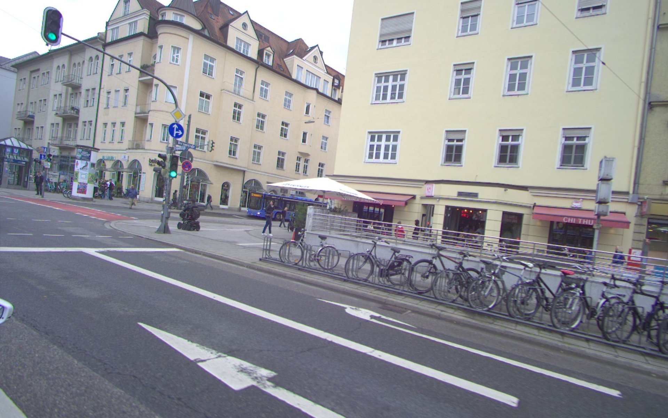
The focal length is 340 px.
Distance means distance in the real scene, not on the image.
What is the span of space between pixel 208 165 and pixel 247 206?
6878mm

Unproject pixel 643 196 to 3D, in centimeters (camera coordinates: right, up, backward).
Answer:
(1357, 93, -1516)

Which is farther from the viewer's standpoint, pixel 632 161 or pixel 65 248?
pixel 632 161

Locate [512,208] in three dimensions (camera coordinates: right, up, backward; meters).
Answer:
(8.89, 0.48, -17.27)

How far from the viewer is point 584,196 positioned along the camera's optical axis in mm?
16131

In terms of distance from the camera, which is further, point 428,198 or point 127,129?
point 127,129

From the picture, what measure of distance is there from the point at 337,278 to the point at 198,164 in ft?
107

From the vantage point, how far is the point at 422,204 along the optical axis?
20.1 m

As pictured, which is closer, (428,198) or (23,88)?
(428,198)

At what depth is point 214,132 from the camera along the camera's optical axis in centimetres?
3774

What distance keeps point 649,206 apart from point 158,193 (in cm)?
3903

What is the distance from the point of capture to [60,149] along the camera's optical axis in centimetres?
4672

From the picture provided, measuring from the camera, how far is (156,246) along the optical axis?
10390 millimetres

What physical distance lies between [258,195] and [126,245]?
2809 cm

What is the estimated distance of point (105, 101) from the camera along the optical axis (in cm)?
4088

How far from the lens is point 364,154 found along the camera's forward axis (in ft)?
73.7

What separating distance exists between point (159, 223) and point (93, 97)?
118 feet

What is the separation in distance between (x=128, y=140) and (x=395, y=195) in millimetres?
31992

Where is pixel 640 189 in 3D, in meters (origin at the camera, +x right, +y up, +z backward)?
(13.54, 1.24, -15.23)

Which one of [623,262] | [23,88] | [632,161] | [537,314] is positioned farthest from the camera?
[23,88]

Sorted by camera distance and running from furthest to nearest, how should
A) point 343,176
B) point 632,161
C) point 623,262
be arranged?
point 343,176 > point 632,161 > point 623,262

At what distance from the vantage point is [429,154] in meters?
20.2

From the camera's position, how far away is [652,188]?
15.0 m
